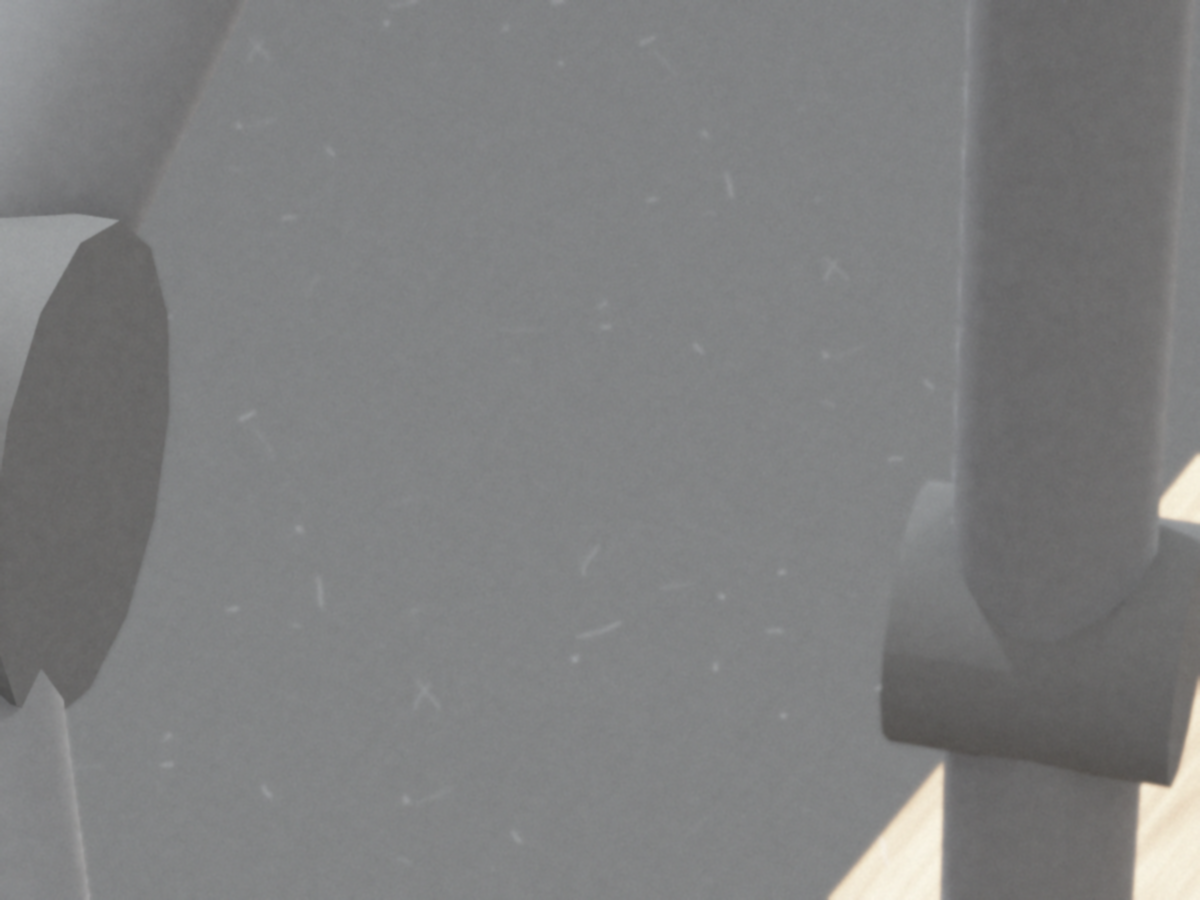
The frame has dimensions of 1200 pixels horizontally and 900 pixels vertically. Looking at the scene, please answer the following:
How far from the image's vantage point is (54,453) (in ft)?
1.545

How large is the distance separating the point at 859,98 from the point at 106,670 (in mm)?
610

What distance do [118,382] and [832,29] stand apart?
7.472 ft

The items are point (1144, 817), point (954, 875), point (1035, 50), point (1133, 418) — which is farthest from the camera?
point (1144, 817)

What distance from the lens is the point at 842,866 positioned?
2.236 m

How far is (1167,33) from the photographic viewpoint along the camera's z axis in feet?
2.643

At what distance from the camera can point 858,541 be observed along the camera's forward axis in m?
2.409

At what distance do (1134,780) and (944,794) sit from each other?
0.159 ft

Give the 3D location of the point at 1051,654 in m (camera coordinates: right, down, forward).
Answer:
(0.086, 0.039, 0.890)

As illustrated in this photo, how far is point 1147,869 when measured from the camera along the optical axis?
1071 mm

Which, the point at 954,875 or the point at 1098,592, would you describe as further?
the point at 954,875

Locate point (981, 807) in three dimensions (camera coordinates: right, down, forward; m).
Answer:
(0.075, 0.071, 0.927)

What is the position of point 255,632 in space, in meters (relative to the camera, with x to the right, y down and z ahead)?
(-0.174, 0.092, 2.371)

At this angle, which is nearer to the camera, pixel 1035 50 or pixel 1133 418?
pixel 1035 50

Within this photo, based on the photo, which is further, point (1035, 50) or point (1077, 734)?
point (1077, 734)

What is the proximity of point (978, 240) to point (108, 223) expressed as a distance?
1.253ft

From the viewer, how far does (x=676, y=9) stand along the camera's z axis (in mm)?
2764

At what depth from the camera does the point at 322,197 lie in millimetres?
2638

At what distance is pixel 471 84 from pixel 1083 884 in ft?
5.941

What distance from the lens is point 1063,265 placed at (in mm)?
832

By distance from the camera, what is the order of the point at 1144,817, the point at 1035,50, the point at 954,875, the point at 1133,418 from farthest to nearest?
the point at 1144,817, the point at 954,875, the point at 1133,418, the point at 1035,50

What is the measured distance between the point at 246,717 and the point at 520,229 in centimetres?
40.6

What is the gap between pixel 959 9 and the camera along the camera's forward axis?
2.756m
